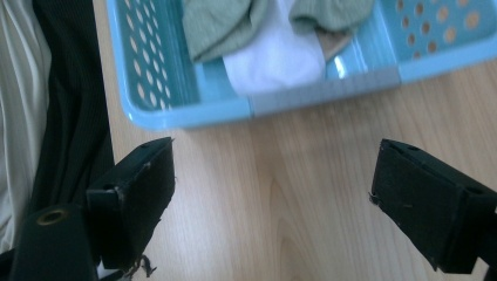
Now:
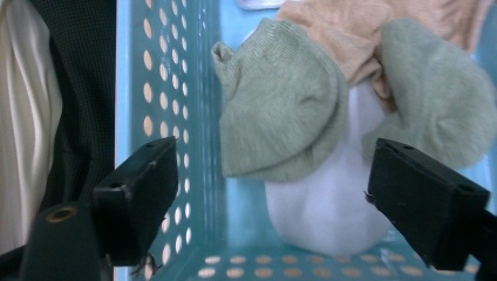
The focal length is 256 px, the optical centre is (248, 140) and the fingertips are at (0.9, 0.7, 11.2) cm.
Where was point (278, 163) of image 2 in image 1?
[228, 33]
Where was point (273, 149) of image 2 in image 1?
[222, 23]
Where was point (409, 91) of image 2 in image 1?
out of view
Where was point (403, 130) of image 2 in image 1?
out of view
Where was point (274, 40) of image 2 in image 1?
out of view
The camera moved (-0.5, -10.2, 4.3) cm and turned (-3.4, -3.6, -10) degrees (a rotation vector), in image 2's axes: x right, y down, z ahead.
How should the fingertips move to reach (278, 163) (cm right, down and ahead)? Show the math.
Same point in image 1: (228, 33)
Lens distortion: small
Without the rotation = (228, 33) rotated by (3.4, 3.6, 10) degrees = (264, 14)
Shift in y = 14 - 163 = -149 px
Pixels from centre = 14 - 140 = -126 px
Depth = (focal length · move down - pixels from centre · move ahead) / shift = (256 · (-10.2) - (-126) · 4.3) / (-149) = (-2611.2 - (-541.8)) / (-149) = -2069.4 / (-149) = 13.9 cm
Right of the camera = (x - centre x) · depth / focal length = (278 - 248) · 13.9 / 256 = 1.6 cm
Down from the camera = (y - centre y) · depth / focal length = (163 - 140) · 13.9 / 256 = 1.2 cm
Offset = (right, down, depth) - fingertips = (1.6, 1.2, 13.9) - (0.9, 0.7, 11.2) = (0.7, 0.5, 2.7) cm
Between the fingers? no
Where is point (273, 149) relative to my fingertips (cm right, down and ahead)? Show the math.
Same point in image 1: (222, 23)
Lens distortion: small
Without the rotation = (222, 23) rotated by (3.4, 3.6, 10) degrees = (260, 3)
Shift in y = 3 - 149 = -146 px
Pixels from centre = 3 - 140 = -137 px
Depth = (focal length · move down - pixels from centre · move ahead) / shift = (256 · (-10.2) - (-137) · 4.3) / (-146) = (-2611.2 - (-589.1)) / (-146) = -2022.1 / (-146) = 13.8 cm
Right of the camera = (x - centre x) · depth / focal length = (273 - 248) · 13.8 / 256 = 1.3 cm
Down from the camera = (y - centre y) · depth / focal length = (149 - 140) · 13.8 / 256 = 0.5 cm
Offset = (right, down, depth) - fingertips = (1.3, 0.5, 13.8) - (0.9, 0.7, 11.2) = (0.4, -0.2, 2.6) cm
Between the fingers? no
